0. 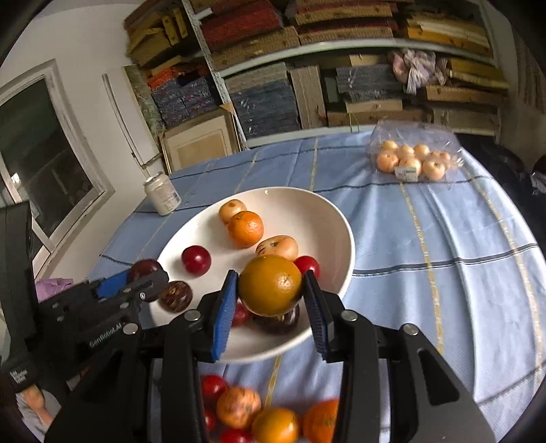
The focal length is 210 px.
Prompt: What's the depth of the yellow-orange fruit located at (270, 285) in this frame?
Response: 10.5 centimetres

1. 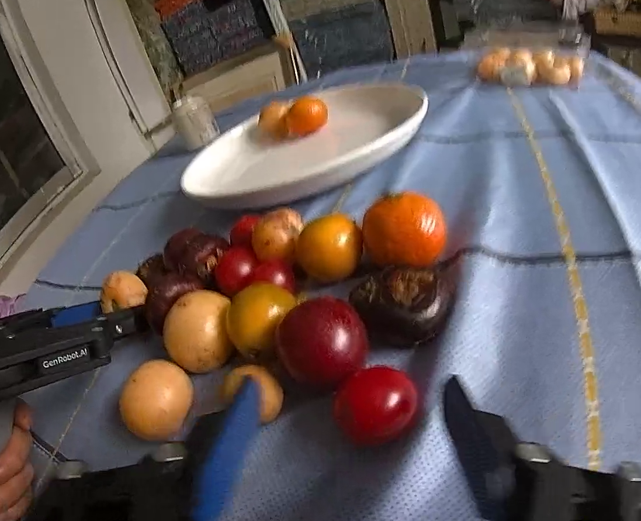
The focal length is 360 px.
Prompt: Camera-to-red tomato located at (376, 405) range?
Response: 11.8 centimetres

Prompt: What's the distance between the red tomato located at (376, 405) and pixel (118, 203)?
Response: 54.2 centimetres

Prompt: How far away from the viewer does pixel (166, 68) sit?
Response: 148.9 centimetres

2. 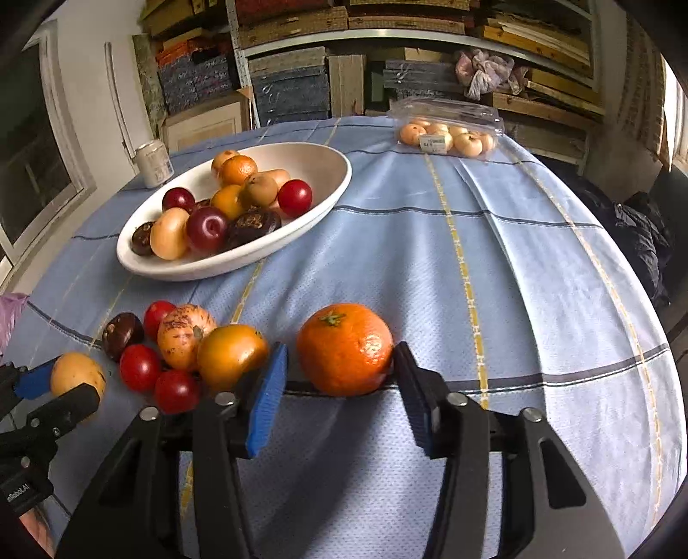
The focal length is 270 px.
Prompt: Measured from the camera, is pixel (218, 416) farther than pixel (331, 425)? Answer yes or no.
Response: no

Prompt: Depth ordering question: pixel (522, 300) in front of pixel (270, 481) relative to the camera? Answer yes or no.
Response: no

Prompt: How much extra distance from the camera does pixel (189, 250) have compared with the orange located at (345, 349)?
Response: 9.7 centimetres

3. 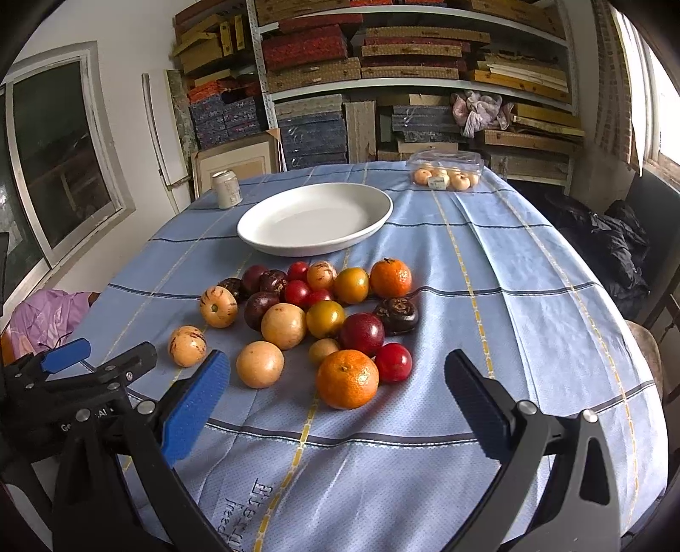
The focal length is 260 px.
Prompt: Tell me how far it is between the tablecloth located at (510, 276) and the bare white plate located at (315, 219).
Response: 32.5 centimetres

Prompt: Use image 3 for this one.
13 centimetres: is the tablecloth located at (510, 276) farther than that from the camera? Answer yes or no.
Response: yes

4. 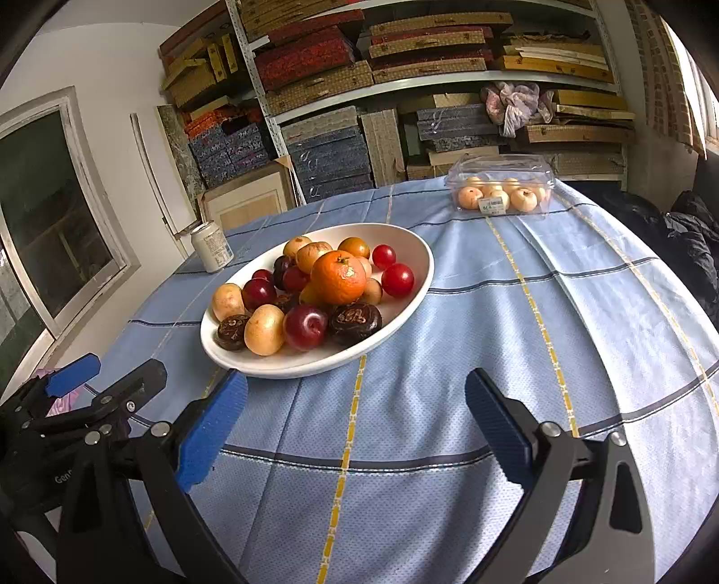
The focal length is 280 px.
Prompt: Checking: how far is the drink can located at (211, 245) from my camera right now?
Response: 45.2 centimetres

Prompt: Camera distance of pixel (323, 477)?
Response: 14.9 centimetres

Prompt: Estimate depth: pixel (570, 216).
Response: 30.7 centimetres

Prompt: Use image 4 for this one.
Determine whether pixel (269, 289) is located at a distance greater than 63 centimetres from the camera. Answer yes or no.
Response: no

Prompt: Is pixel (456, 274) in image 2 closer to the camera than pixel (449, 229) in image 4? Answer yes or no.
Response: yes

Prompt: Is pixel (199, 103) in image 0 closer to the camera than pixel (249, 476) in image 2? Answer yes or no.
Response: no

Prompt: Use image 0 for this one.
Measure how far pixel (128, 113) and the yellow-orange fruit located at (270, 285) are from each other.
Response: 163.9 centimetres

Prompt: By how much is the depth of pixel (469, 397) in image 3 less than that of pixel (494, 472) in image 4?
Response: 3.7 centimetres

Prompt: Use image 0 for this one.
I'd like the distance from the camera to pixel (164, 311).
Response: 20.6 centimetres

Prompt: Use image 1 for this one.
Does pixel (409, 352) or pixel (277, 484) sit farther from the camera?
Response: pixel (409, 352)

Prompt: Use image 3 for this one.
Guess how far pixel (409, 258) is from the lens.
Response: 33.5 centimetres

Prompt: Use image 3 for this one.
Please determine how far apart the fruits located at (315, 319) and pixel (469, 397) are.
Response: 16.9 centimetres

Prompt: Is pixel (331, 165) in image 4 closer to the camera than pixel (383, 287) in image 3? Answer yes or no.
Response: no

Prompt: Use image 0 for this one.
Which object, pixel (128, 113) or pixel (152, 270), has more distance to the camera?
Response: pixel (128, 113)

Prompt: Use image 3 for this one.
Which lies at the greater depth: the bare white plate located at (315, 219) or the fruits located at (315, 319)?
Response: the bare white plate

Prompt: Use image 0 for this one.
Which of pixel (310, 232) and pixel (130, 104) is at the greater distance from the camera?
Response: pixel (130, 104)

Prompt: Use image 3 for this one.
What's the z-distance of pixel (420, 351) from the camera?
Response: 21.6 centimetres

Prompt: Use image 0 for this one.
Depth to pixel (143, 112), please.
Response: 120.1 centimetres

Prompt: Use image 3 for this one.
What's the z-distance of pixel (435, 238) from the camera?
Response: 36.5 centimetres

